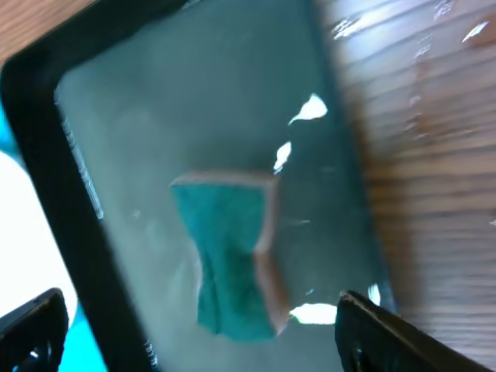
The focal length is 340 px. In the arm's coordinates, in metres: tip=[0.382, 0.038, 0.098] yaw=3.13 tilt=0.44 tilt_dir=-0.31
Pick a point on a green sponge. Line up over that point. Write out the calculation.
Green sponge: at (224, 199)
Going straight down, the gripper lands at: (269, 207)
Offset right in the picture ≈ -0.023 m
Offset up in the picture ≈ 0.002 m
Picture right, in the arm's axes = (cos(yaw), sin(yaw)) = (cos(3.13), sin(3.13)) = (-1.000, 0.012)
Picture up, in the arm's axes = (-sin(yaw), cos(yaw)) = (-0.012, -1.000)
Move = offset right × picture right + offset up × picture up = -0.023 × (-1.000, 0.012) + 0.002 × (-0.012, -1.000) = (0.023, -0.002) m
New position = tip + move = (0.382, 0.038) + (0.023, -0.002) = (0.405, 0.036) m
Length of the move = √(0.023² + (-0.002)²) = 0.023 m
Already lined up (within 0.02 m)? 0.023 ≥ 0.02, so no
